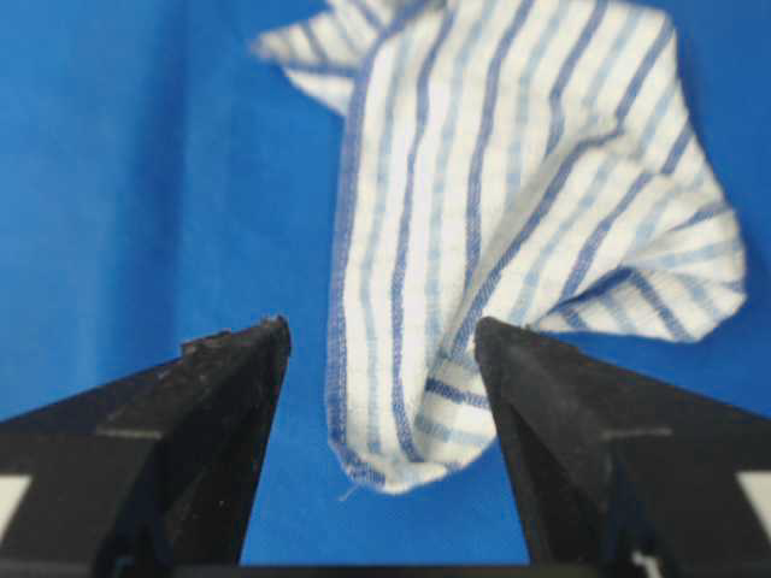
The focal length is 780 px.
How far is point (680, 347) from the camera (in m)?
0.284
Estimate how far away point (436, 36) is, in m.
0.323
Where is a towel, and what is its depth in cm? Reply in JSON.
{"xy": [410, 411], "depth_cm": 27.6}
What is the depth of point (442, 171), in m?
0.305
